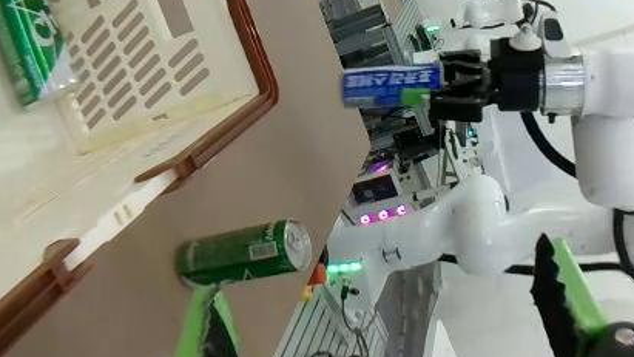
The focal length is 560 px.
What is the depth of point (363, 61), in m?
2.919
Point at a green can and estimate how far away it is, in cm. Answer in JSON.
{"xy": [273, 249], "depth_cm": 50.4}
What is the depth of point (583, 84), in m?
0.638
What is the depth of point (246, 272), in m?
0.521
